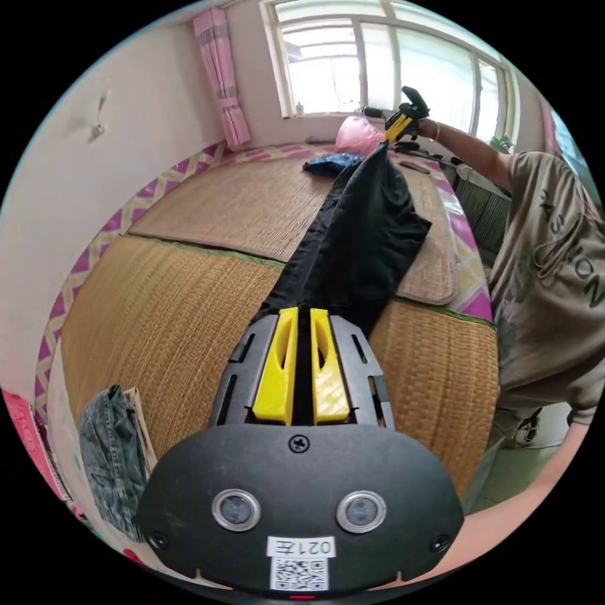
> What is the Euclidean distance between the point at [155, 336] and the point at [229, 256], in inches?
15.0 inches
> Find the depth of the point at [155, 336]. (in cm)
45.7 centimetres
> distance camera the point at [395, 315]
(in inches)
16.1 inches
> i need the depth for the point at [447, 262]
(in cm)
49.3 centimetres
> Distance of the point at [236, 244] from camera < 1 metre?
yes
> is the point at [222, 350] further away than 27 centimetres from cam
yes
